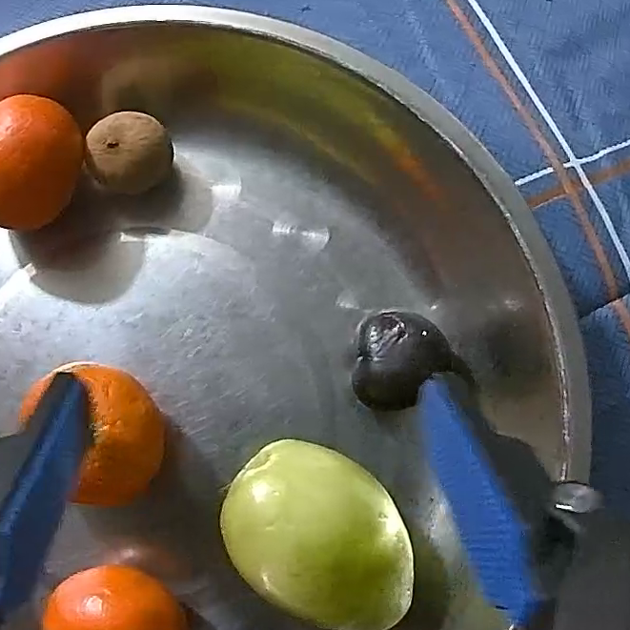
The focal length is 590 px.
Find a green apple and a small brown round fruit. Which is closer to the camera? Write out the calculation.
Green apple: at (315, 533), depth ≈ 11.1 cm
Small brown round fruit: at (130, 154), depth ≈ 16.2 cm
Compare the depths: 11.1 < 16.2
Answer: green apple
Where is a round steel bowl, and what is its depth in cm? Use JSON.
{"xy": [326, 197], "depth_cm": 17.4}
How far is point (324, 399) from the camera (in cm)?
15.6
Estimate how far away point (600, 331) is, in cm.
15.7
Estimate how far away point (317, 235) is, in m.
0.172
